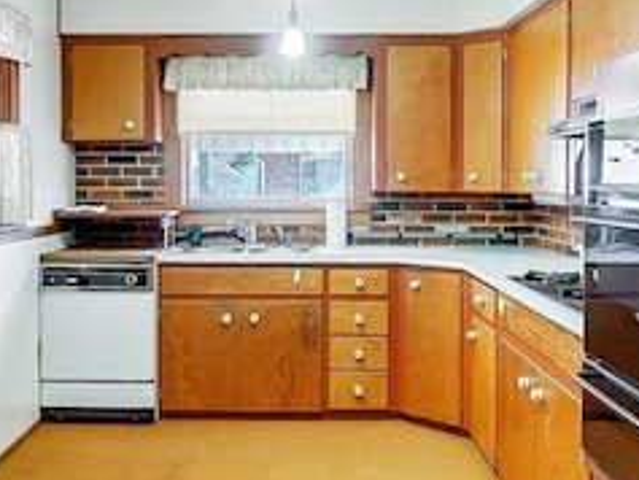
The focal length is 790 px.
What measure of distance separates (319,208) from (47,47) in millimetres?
1719

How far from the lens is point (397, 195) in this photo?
454 centimetres

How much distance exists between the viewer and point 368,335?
403 cm

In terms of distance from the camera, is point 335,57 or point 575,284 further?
point 335,57

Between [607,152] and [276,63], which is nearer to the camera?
[607,152]

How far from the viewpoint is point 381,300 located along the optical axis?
158 inches

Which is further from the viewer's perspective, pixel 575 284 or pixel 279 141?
pixel 279 141

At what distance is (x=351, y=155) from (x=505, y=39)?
1032mm

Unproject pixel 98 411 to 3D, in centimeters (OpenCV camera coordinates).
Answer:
(-112, 86, 400)

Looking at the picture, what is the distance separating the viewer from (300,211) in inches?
180

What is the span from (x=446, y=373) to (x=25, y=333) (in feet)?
6.64

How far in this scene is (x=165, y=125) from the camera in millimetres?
4427

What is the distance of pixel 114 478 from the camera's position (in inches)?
129

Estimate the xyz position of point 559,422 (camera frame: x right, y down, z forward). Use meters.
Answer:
(0.71, 0.54, 2.43)

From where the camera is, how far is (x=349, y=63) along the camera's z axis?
4379 mm

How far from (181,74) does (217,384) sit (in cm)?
169

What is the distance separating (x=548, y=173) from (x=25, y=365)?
8.60 feet

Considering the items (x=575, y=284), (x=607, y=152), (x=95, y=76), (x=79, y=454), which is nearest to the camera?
(x=607, y=152)

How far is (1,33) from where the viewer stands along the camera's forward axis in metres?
3.28

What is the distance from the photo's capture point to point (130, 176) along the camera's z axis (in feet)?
14.7

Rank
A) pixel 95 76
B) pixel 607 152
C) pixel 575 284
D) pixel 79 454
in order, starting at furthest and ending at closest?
pixel 95 76, pixel 79 454, pixel 575 284, pixel 607 152

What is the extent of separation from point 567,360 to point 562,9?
1.74 m

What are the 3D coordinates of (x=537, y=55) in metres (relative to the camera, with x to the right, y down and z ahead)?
(1.02, -0.87, 3.73)
